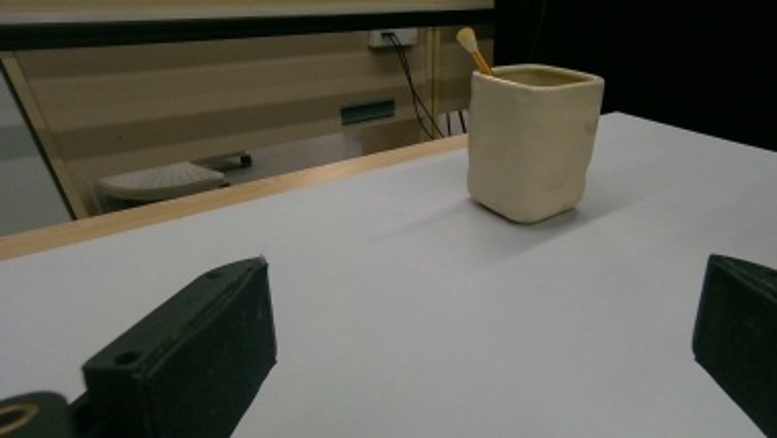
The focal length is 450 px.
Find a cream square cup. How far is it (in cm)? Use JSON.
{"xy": [537, 103], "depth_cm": 30.4}
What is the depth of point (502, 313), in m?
0.266
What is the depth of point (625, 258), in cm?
32.1
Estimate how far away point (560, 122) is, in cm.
31.6
